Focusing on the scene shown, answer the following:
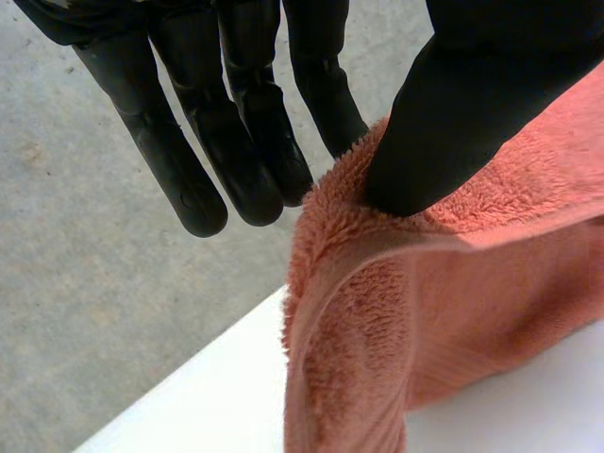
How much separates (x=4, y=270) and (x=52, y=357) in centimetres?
14.8

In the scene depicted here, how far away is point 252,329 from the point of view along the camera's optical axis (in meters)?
0.619

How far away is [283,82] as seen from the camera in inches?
27.81

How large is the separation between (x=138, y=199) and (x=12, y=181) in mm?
168

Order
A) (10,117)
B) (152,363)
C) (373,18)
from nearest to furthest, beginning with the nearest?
(10,117), (152,363), (373,18)

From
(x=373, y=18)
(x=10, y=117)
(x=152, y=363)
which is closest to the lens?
(x=10, y=117)

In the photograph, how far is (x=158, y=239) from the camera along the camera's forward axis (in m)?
0.620

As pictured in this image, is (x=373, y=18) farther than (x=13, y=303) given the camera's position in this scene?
Yes

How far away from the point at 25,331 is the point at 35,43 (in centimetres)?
42.3

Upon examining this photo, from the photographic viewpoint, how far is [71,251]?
566 millimetres

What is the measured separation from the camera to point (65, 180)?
55.8 cm

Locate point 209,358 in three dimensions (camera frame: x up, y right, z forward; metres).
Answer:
(-0.212, -0.155, 0.608)

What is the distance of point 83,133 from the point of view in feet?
1.857

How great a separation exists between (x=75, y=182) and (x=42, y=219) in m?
0.071

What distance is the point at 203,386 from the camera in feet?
1.754

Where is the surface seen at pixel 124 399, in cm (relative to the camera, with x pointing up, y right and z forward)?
(-28.0, -29.5, 60.5)

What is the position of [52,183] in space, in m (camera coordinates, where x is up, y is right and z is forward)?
(0.069, -0.376, 0.551)

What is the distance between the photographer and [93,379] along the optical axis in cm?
58.6

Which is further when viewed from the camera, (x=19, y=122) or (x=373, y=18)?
(x=373, y=18)

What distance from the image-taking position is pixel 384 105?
2.665 feet

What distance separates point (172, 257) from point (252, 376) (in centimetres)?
25.7

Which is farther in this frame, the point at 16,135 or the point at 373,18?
the point at 373,18

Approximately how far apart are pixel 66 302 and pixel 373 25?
78.5 cm
